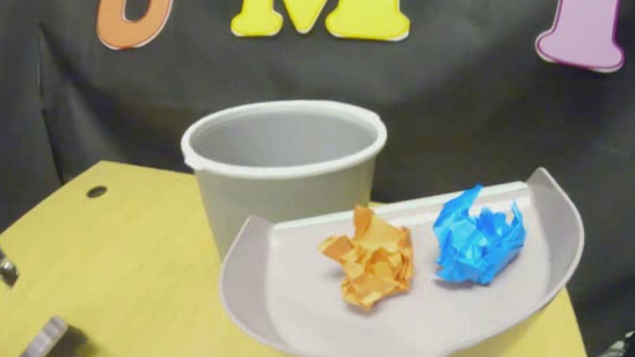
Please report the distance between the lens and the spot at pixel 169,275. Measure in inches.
22.7
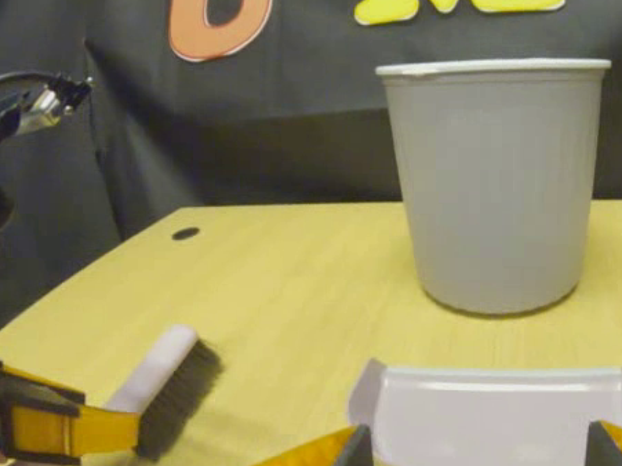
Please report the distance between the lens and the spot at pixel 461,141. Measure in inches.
12.7
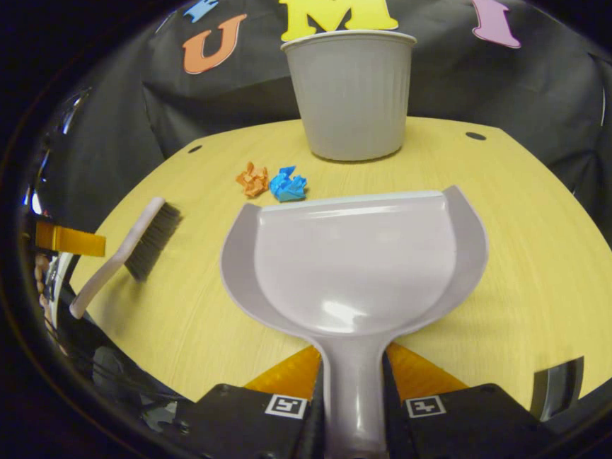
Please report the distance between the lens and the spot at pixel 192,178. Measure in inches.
19.5
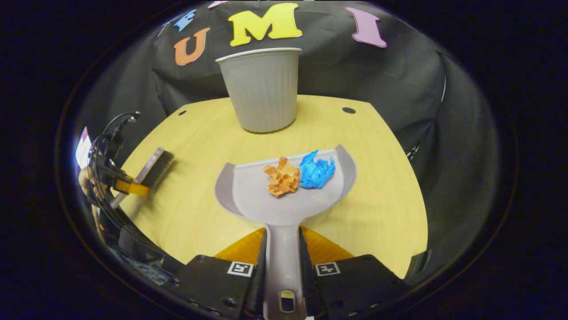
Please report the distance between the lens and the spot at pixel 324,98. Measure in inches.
21.8
